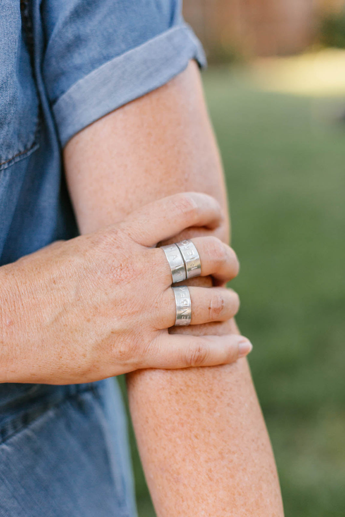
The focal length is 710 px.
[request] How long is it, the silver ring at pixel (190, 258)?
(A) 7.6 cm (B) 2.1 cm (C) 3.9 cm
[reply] B
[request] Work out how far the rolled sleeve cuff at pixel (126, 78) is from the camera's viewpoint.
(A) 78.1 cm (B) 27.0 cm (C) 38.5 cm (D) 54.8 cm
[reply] C
